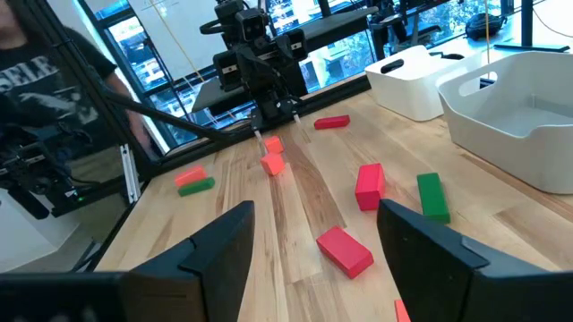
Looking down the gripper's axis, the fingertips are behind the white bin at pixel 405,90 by 0.41 m.
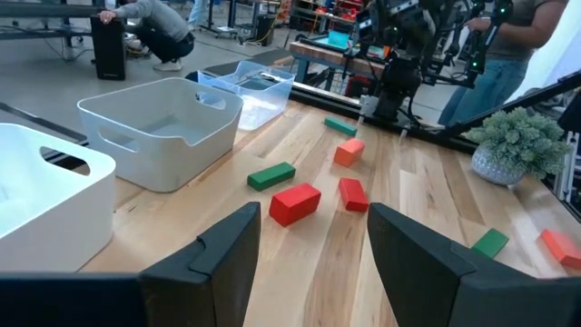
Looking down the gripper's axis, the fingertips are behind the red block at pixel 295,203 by 0.22 m.
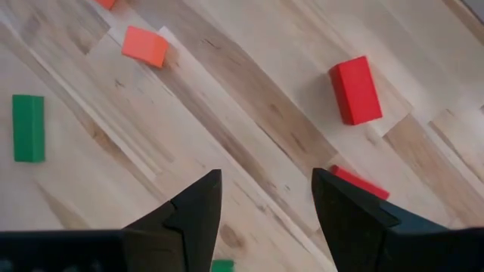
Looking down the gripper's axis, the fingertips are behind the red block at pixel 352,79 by 0.14 m.
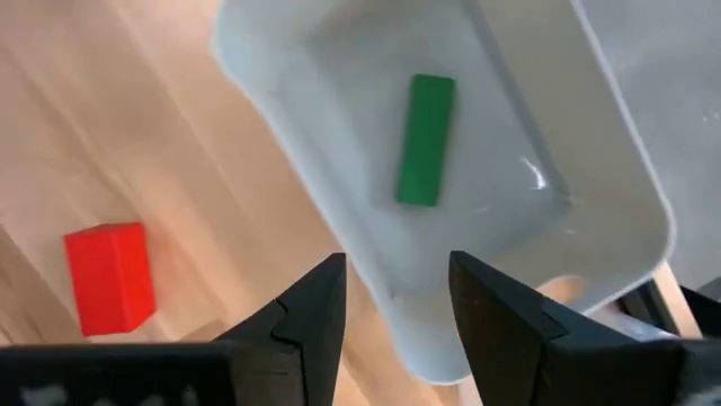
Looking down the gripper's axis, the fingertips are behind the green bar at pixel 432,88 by 0.13 m.
